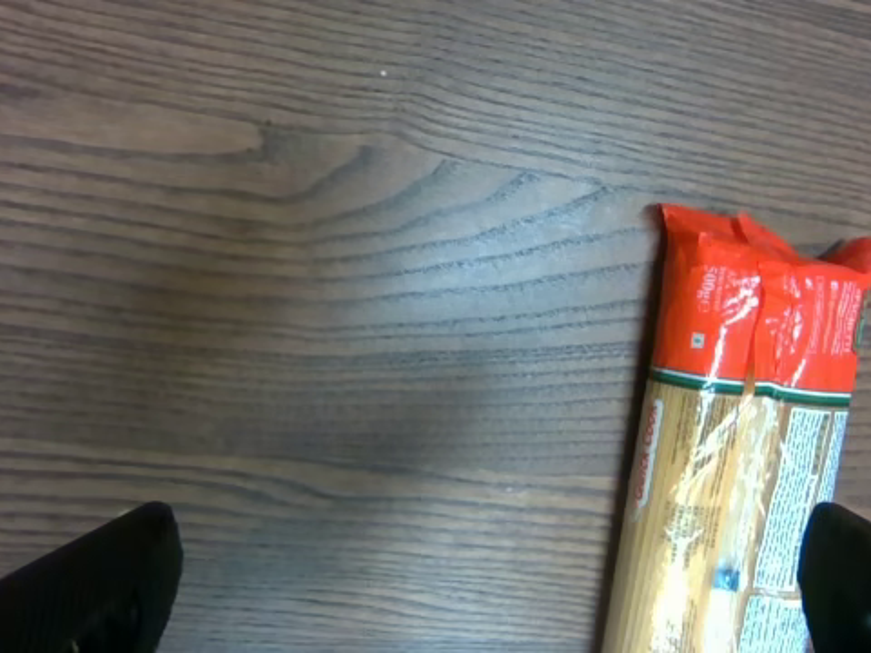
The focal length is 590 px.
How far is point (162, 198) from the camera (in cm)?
20.8
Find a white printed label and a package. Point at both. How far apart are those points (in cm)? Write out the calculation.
White printed label: at (792, 505), depth ≈ 22.7 cm
Package: at (759, 323), depth ≈ 22.0 cm
Offset in the image plane ≈ 7.2 cm
Depth offset = 22.7 − 22.0 = 0.7 cm
Distance = √(offset in the image plane² + depth offset²) = √(7.2² + 0.7²) = 7.2 cm
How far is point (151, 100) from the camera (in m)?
0.205
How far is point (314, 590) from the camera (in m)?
0.230
